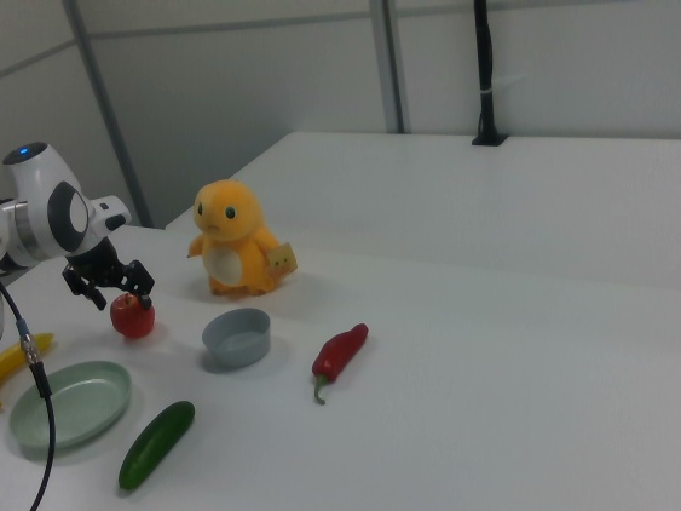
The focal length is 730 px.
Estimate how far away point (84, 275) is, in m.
1.226
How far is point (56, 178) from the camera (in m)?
1.084
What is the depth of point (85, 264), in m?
1.205
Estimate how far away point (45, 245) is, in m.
1.044
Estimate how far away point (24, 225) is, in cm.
103.3
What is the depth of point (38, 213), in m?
1.034
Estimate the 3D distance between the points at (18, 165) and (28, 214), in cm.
8.4
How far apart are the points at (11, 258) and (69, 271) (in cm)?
22.7
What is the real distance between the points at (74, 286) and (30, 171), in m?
0.287
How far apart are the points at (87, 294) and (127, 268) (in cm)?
11.9
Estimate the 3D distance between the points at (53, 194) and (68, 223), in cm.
5.0
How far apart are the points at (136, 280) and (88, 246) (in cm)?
10.6
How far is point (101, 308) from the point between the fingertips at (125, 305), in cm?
4.5
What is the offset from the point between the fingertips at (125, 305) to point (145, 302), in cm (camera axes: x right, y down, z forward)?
4.5, -0.7, -3.1
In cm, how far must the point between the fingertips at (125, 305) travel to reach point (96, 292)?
5.6
